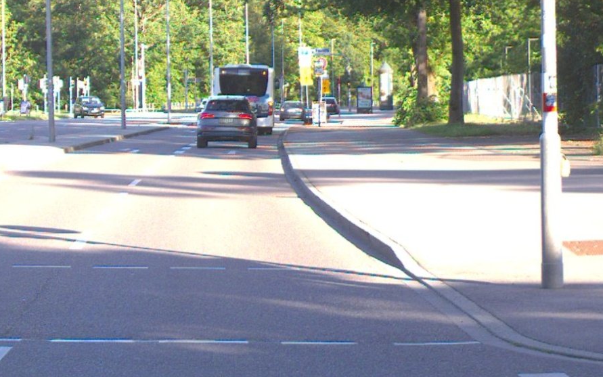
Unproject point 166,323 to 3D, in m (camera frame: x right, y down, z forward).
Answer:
(-0.91, 0.90, 15.58)

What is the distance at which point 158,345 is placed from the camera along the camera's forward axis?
14.1 m

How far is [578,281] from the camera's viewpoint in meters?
17.8

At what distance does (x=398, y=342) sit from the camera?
14.6 m

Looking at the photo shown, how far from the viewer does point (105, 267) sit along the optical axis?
20.7 m

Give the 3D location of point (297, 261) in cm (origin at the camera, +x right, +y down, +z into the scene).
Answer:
(-4, 68, 2181)

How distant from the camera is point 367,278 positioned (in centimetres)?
1990

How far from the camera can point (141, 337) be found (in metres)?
14.6

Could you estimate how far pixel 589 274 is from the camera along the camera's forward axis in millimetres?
19368

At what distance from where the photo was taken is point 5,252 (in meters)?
22.6

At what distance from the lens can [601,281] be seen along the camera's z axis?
61.1 feet
